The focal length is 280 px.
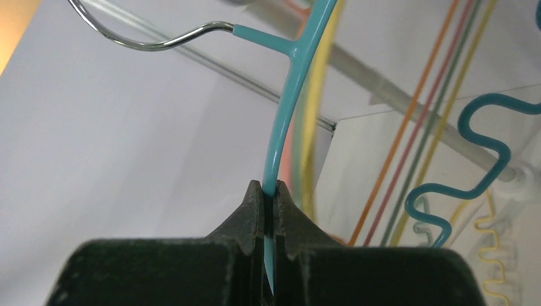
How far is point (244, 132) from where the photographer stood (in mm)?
948

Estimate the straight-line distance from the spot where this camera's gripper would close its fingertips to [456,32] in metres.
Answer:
0.467

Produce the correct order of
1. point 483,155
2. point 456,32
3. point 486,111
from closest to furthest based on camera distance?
point 483,155 < point 456,32 < point 486,111

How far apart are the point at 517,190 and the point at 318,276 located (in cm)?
55.0

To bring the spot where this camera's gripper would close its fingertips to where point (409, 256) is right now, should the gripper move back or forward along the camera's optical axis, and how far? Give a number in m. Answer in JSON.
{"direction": "back", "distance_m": 0.117}

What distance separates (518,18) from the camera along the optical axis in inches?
15.02

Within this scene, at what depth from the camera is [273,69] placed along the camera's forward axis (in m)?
0.816

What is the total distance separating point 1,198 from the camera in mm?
696

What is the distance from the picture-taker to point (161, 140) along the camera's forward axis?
84.2 centimetres

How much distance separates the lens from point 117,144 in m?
0.796

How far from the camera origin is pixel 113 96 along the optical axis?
0.790 metres

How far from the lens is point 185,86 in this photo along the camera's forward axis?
2.846ft

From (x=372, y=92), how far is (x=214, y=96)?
27.34 inches

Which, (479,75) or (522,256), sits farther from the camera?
(479,75)

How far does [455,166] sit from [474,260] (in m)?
0.184

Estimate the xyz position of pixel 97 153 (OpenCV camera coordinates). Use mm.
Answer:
(-498, 0, 777)

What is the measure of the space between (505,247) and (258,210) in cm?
50.9

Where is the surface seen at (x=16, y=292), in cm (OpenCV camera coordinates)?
(-66.5, 36.1, 70.9)

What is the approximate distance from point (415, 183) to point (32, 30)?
1.037 m

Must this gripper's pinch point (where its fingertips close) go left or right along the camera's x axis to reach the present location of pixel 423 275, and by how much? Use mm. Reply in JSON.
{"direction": "right", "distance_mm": 19}

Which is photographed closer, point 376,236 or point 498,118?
point 498,118

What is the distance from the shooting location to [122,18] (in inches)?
30.42

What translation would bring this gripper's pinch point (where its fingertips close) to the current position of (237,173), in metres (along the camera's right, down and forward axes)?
(-0.120, 0.053, 0.790)

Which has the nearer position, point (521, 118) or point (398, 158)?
point (521, 118)

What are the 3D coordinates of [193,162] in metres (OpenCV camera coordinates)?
(-0.254, 0.031, 0.881)

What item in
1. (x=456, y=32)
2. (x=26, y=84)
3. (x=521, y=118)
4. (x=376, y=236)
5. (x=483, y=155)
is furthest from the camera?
(x=26, y=84)

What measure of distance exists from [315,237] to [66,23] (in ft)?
3.144
